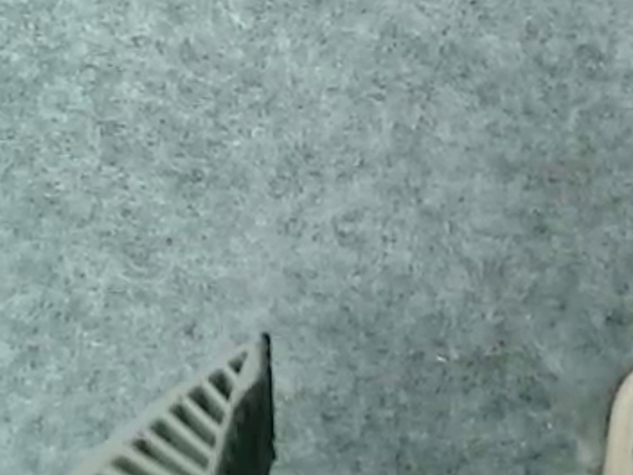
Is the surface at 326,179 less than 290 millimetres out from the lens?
yes
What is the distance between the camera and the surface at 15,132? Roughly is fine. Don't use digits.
one hundred ninety-four millimetres
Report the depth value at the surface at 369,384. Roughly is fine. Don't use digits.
one hundred eighty-nine millimetres
